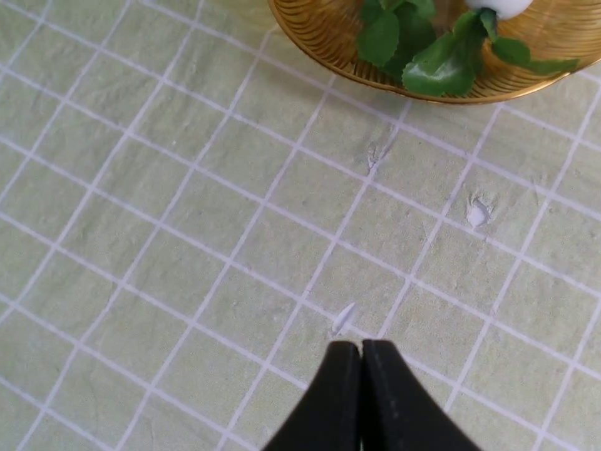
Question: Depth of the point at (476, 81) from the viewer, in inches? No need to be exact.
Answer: 13 inches

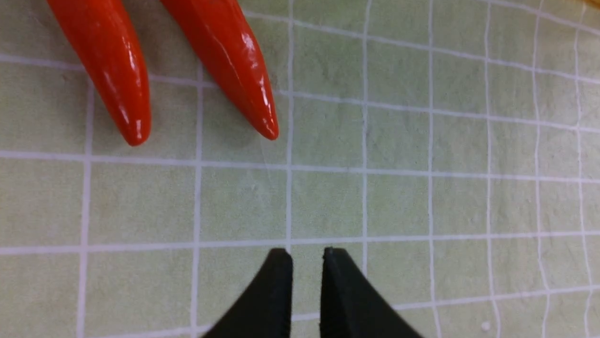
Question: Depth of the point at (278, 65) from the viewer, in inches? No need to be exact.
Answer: 9 inches

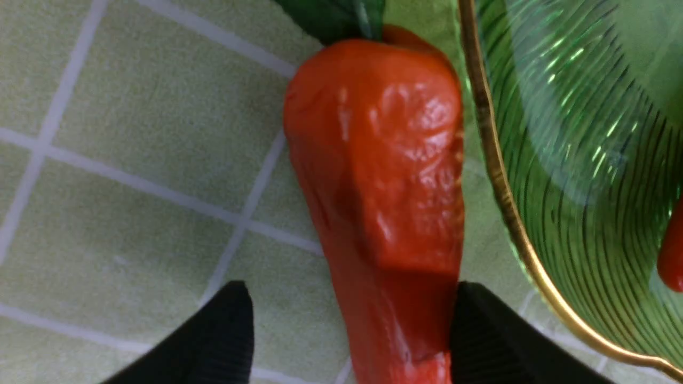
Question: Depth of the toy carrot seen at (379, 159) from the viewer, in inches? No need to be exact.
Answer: 4 inches

